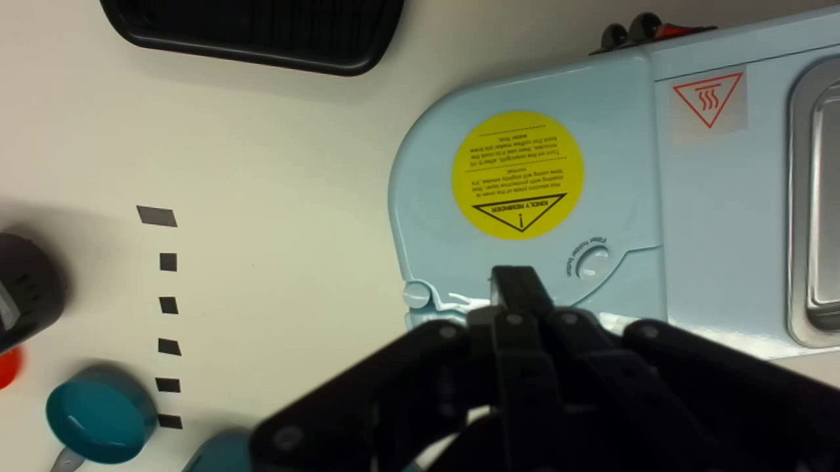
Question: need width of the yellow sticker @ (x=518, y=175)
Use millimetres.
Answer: 64 mm.

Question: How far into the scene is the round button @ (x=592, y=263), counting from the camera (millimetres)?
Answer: 248 mm.

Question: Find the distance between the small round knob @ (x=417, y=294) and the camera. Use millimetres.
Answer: 262 mm.

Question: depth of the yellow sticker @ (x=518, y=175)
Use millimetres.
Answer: 238 mm.

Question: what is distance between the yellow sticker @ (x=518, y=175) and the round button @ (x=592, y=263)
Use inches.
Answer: 2.4 in.

